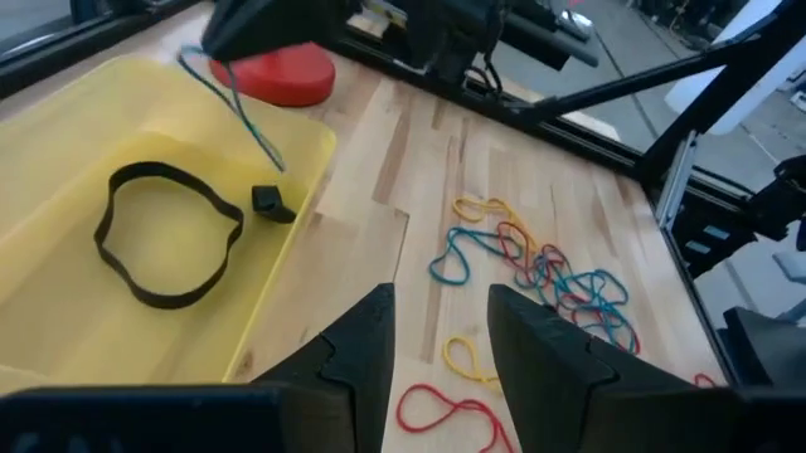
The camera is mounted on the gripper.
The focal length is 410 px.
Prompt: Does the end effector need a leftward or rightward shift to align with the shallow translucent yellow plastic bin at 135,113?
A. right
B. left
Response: B

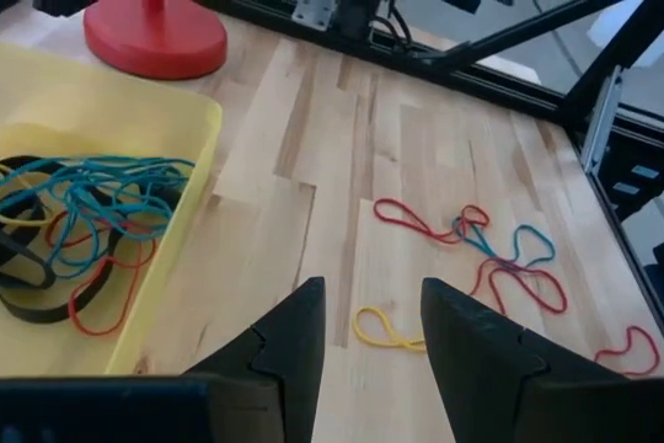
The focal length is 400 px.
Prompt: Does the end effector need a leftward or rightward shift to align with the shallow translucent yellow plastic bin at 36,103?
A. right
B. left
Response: B

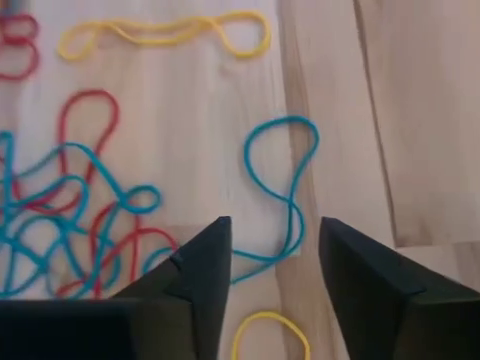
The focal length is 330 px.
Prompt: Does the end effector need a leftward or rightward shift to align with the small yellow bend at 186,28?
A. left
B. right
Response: A

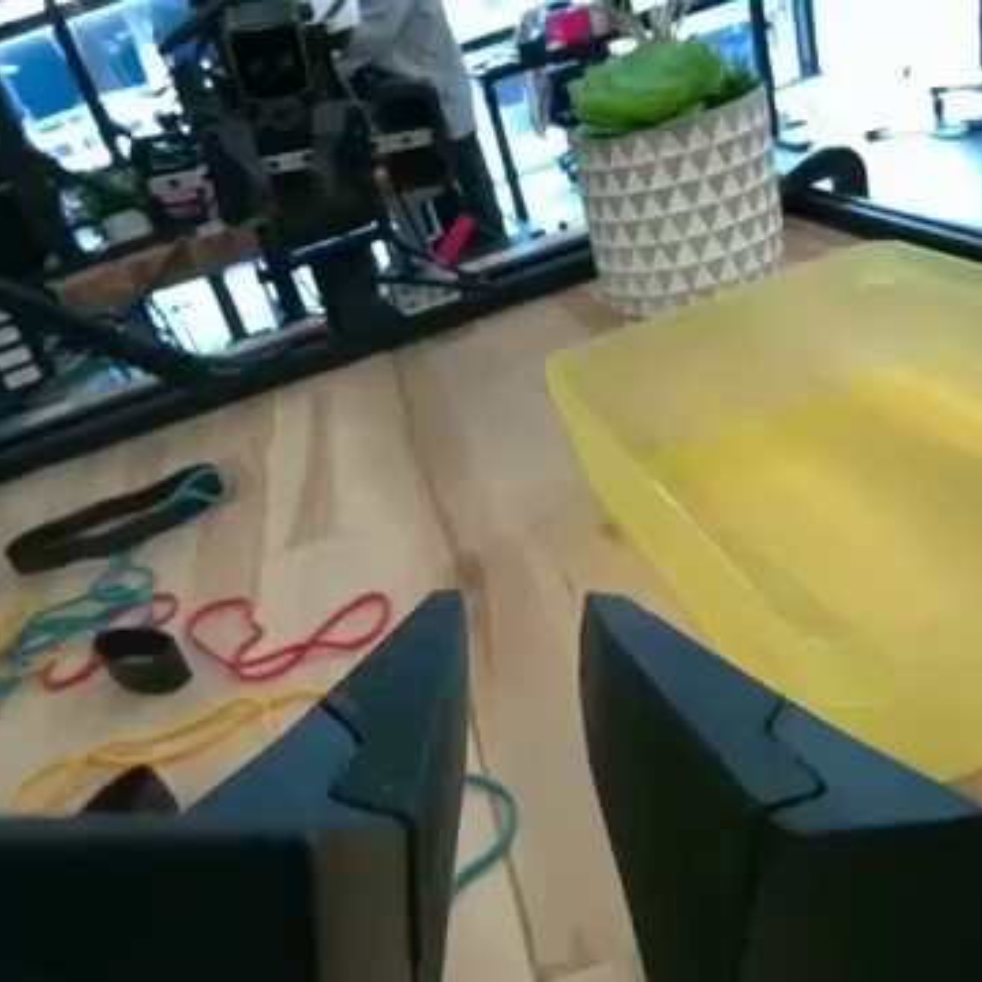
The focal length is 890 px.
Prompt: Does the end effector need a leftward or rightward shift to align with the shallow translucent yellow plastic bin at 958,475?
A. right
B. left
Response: A

